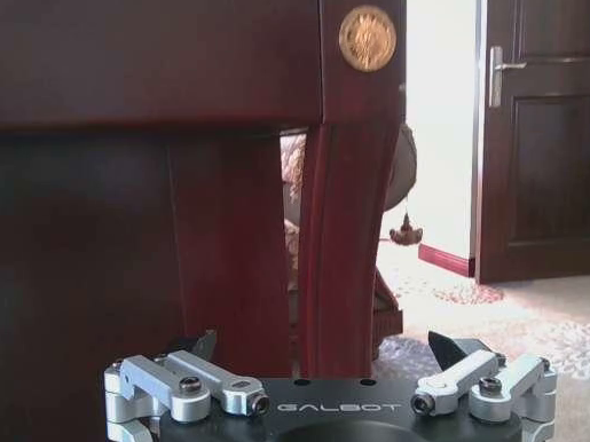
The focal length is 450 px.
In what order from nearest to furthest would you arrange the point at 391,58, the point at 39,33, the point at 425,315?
1. the point at 39,33
2. the point at 391,58
3. the point at 425,315

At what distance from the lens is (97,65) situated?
280 millimetres

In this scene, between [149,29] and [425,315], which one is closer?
[149,29]

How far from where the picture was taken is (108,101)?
0.940 ft

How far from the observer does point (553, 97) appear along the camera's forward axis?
6.001 feet

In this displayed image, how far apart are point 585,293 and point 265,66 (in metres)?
1.912

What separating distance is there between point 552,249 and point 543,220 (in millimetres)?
142

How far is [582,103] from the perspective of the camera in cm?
184.8

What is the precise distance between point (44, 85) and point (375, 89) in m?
0.220

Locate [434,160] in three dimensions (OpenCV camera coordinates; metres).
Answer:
(0.697, -0.299, 2.228)

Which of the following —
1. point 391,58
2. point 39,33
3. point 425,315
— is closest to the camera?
point 39,33

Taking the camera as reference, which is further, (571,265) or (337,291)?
(571,265)

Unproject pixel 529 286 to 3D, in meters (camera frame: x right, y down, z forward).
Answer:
(1.002, 0.281, 1.874)

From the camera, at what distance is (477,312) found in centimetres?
163.0

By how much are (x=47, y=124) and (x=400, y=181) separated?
3.307 ft

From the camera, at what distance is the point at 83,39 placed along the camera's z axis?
0.275 m

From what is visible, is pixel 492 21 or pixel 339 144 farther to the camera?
pixel 492 21

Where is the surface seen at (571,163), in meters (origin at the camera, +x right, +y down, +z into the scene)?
(1.177, -0.247, 1.885)

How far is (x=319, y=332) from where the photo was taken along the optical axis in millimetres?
405

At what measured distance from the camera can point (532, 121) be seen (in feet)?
6.024

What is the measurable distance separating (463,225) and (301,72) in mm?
1898

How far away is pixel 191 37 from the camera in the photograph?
0.291 m

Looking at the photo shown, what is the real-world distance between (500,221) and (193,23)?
1.863m
